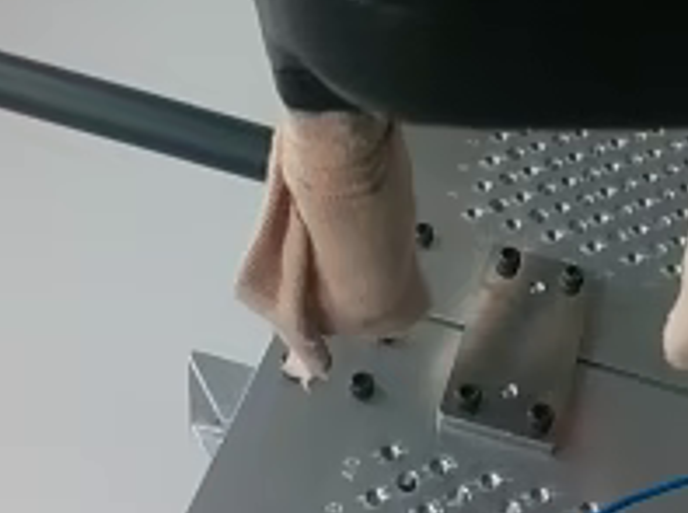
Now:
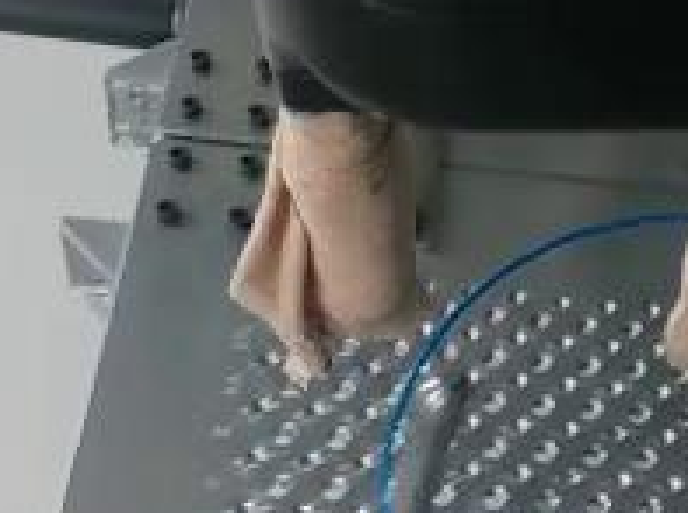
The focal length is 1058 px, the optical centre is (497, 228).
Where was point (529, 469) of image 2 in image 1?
out of view
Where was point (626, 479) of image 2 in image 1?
out of view
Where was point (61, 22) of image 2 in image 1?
[240, 160]
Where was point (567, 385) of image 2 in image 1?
out of view
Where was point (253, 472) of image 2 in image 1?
out of view
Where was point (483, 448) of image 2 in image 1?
out of view
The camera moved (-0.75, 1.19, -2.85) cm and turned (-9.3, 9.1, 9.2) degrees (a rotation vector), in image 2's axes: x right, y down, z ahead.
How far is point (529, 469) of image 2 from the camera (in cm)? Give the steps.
Same point in image 1: out of view, so can't triangulate
Estimated depth ≈ 41.0 cm
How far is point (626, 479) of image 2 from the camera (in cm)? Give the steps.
Same point in image 1: out of view, so can't triangulate
Estimated depth ≈ 41.5 cm
